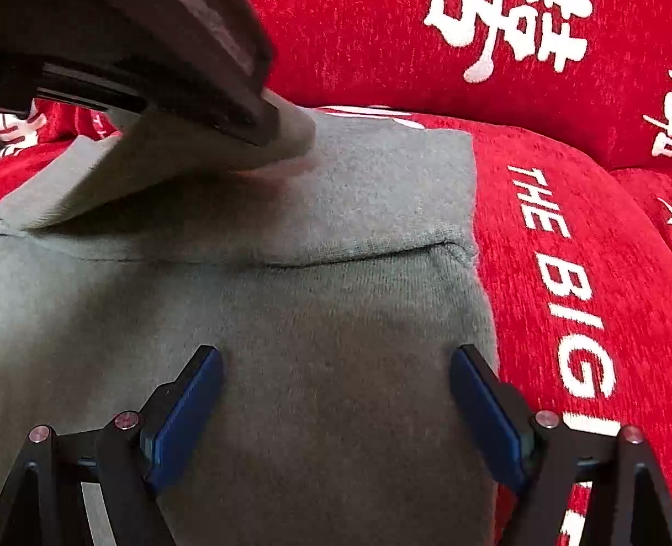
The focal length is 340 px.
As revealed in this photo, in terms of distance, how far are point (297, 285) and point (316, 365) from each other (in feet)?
0.134

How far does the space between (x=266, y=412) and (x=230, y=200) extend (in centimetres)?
12.3

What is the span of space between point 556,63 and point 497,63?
72mm

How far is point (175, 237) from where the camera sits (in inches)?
6.57

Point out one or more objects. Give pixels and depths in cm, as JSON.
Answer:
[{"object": "sweater", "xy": [321, 381], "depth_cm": 11.9}]

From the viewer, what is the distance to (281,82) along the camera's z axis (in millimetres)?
341

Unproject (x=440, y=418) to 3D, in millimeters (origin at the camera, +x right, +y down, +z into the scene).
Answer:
(35, 49, 103)

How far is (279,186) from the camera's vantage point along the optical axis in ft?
0.643

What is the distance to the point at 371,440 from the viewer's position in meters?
0.102

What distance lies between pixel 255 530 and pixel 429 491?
56 mm

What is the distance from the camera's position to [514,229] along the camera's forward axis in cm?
18.4

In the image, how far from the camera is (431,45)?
0.907 ft

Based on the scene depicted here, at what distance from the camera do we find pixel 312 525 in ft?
0.274

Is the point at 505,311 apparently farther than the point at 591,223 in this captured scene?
No

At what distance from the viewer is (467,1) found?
236mm

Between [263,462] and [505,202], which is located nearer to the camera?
[263,462]

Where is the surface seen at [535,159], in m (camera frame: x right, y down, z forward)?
(0.187, -0.104, 0.265)

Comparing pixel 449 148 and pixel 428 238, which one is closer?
pixel 428 238
